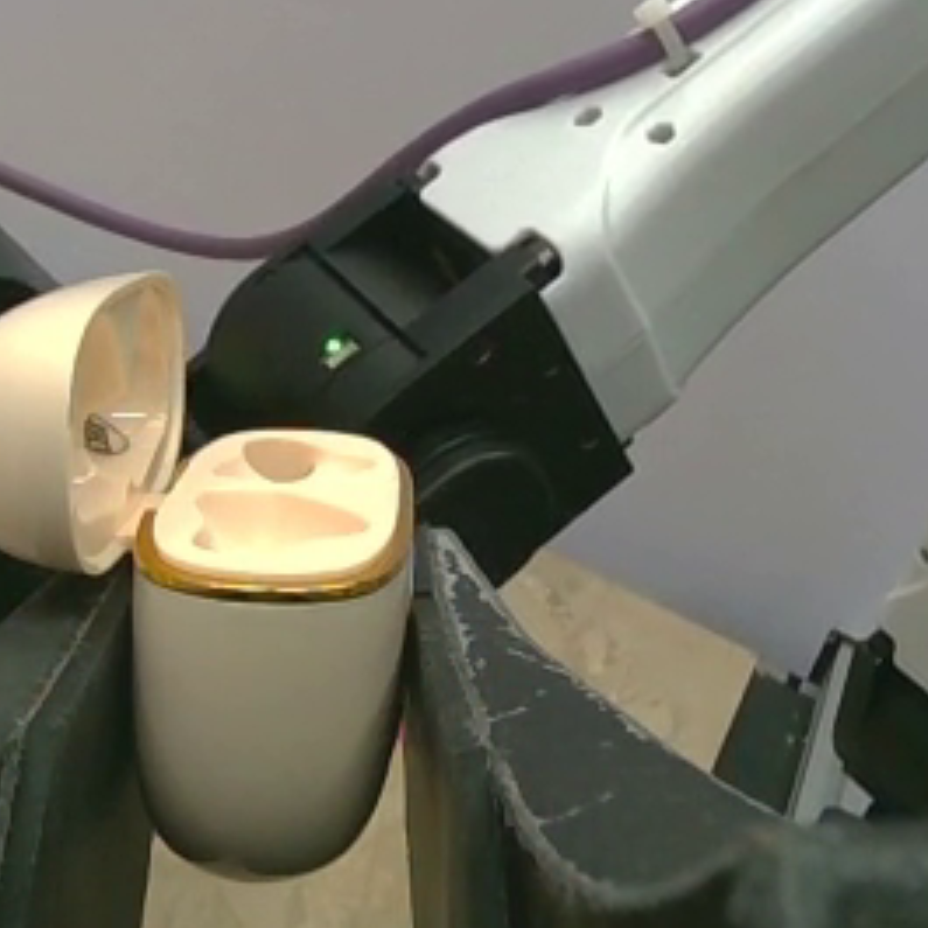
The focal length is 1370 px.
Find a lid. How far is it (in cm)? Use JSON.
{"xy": [61, 425], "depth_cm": 11.0}
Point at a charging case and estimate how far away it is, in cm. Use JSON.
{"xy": [271, 541], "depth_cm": 11.8}
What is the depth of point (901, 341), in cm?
73.9
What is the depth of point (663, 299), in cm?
27.4
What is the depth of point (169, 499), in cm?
12.2
